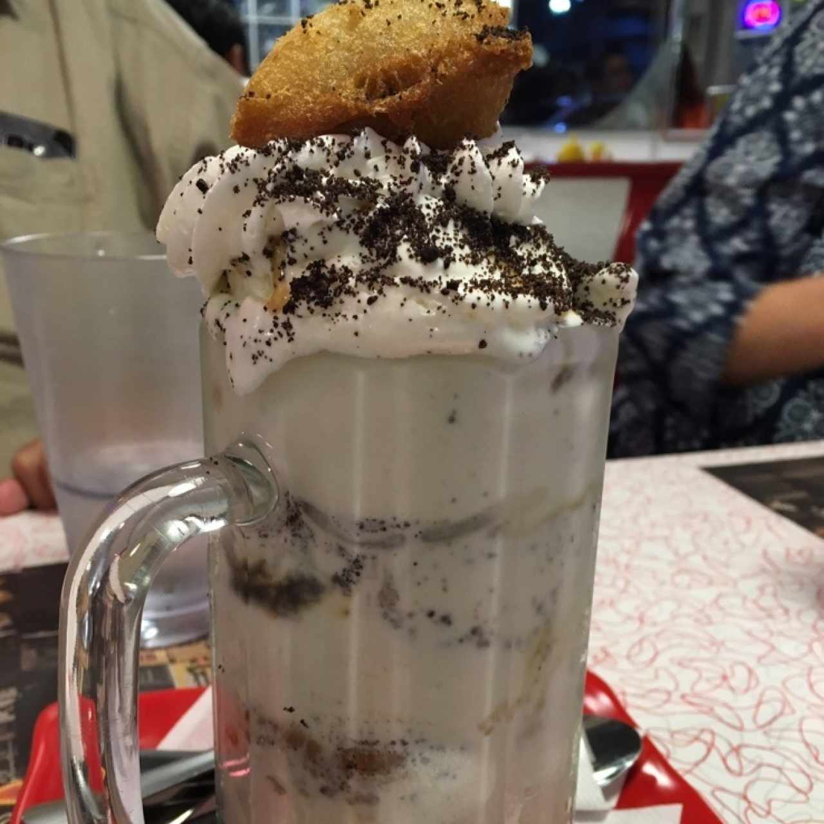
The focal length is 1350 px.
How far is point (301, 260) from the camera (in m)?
0.320
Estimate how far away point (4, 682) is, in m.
0.463
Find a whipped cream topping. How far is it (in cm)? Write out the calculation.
Pixel: (378, 253)
Edge pixels: (158, 234), (635, 277)
Span in pixels = √((635 − 158)² + (277 − 234)²) = 479 px
True span ≈ 11.4 cm
Depth = focal length × true span ÷ span in pixels = 1350 × 11.4 ÷ 479 = 32.1 cm
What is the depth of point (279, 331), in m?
0.316
